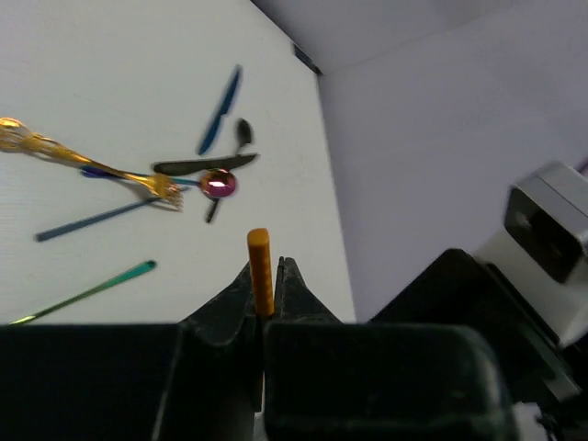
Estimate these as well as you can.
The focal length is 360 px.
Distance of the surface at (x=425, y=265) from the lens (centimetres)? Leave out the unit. 83.9
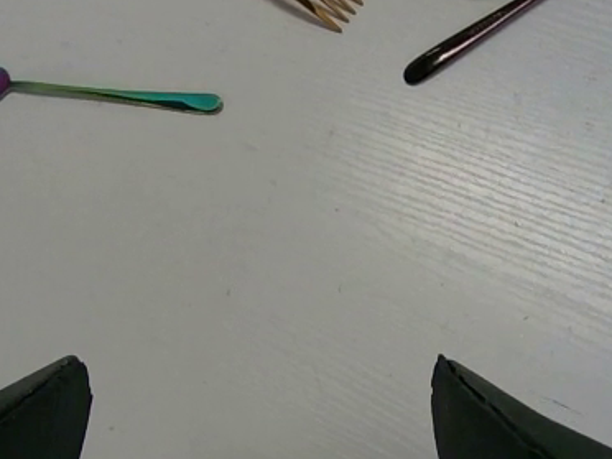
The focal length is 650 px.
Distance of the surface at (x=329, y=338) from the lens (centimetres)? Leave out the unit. 32.0
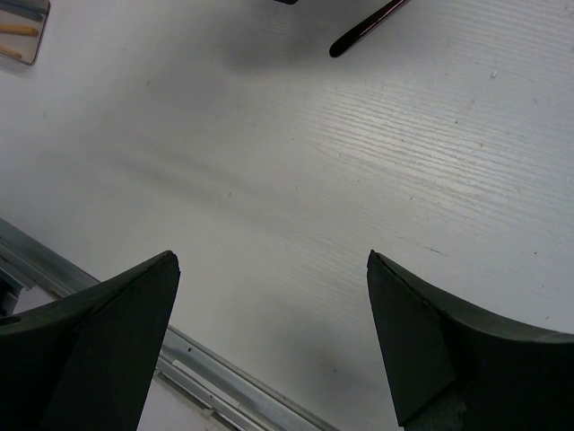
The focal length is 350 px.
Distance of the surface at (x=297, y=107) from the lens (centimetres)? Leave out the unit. 28.9
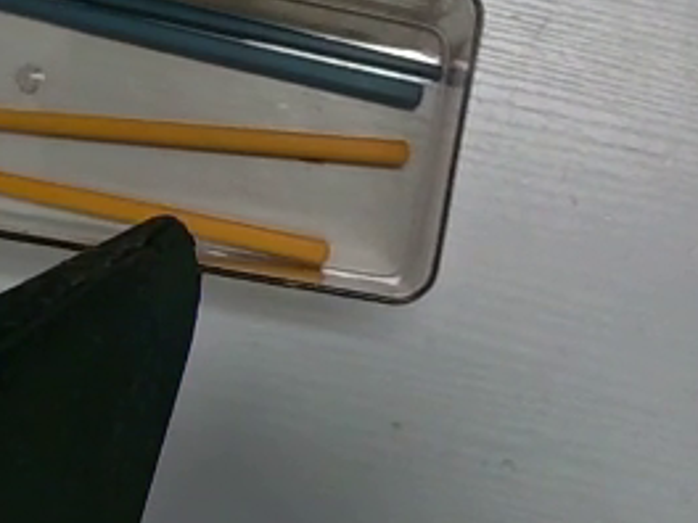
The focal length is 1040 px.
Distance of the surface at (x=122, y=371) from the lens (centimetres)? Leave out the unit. 13.2
